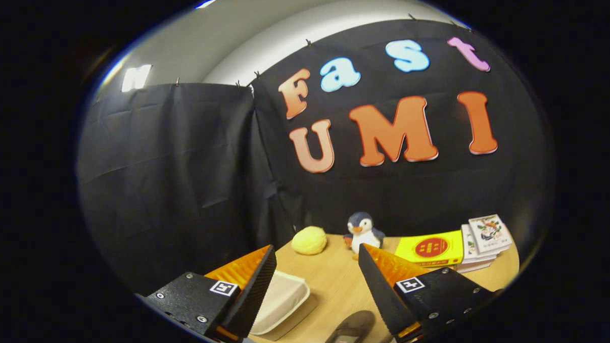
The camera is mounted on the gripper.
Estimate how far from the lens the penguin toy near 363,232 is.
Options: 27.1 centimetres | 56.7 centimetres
56.7 centimetres
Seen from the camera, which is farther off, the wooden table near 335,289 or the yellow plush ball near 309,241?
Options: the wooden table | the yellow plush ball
the yellow plush ball
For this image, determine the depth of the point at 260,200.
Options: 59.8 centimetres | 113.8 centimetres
113.8 centimetres
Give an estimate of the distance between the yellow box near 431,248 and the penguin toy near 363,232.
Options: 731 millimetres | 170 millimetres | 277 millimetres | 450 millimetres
277 millimetres
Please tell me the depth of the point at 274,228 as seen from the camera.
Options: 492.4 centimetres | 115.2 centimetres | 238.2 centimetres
115.2 centimetres
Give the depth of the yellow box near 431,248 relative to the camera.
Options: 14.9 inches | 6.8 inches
14.9 inches
